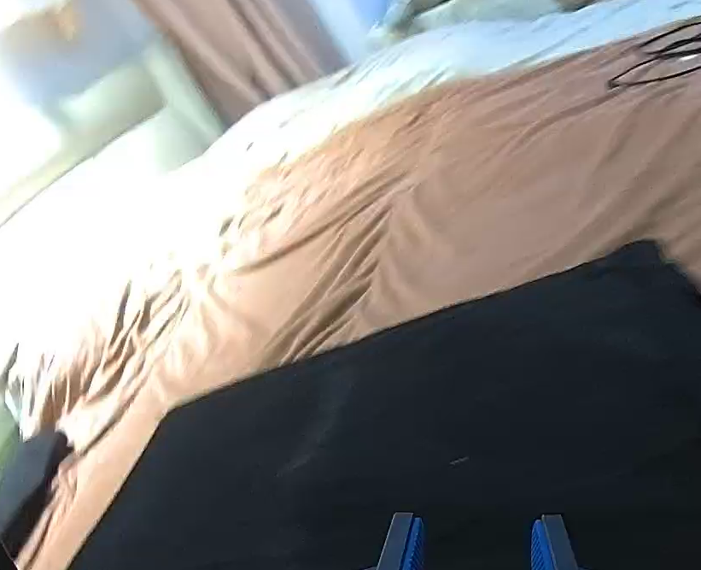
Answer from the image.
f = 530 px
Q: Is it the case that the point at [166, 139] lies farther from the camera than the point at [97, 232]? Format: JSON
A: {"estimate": true}
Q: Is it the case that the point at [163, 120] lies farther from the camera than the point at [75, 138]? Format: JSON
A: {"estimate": true}
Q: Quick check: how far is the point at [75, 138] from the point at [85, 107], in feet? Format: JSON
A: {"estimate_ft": 0.4}
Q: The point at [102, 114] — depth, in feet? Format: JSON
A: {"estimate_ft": 5.0}
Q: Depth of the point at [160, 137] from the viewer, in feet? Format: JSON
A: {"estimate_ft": 5.6}
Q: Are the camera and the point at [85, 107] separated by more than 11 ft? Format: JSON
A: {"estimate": false}
